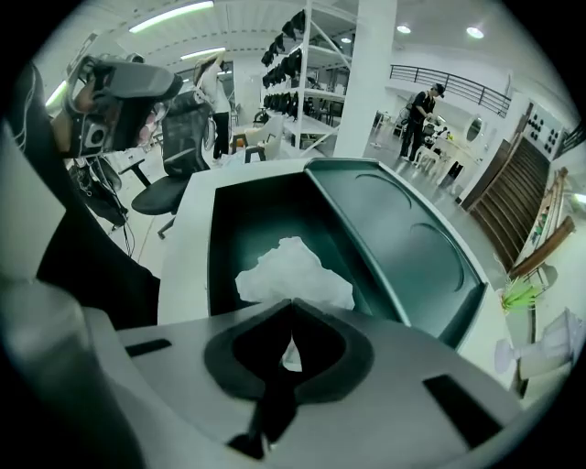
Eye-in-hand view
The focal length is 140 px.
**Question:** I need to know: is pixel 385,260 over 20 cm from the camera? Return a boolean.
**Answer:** False

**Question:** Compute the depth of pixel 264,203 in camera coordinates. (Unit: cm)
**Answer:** I'd say 20.5 cm.

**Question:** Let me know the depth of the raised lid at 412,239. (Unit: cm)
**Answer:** 11.1 cm or so.

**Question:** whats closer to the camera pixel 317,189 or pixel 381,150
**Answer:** Should be pixel 317,189.

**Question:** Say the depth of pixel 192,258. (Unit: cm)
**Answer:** 15.7 cm or so.

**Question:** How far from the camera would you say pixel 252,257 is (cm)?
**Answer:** Approximately 16.6 cm.

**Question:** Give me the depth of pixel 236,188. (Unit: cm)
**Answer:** Pixel 236,188 sits about 17.2 cm away.

